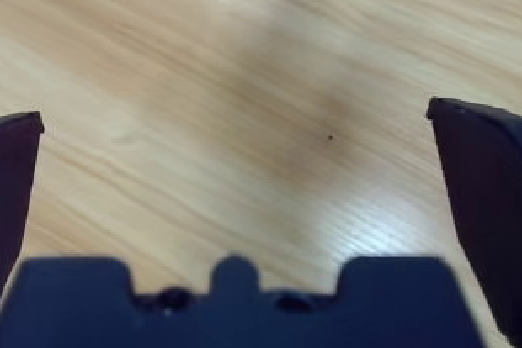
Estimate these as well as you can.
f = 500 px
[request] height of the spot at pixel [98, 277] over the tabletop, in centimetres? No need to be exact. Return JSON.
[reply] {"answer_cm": 24}
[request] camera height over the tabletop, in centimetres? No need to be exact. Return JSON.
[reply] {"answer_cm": 29}
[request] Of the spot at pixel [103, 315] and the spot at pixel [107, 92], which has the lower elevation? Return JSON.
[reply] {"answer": "spot at pixel [107, 92]"}
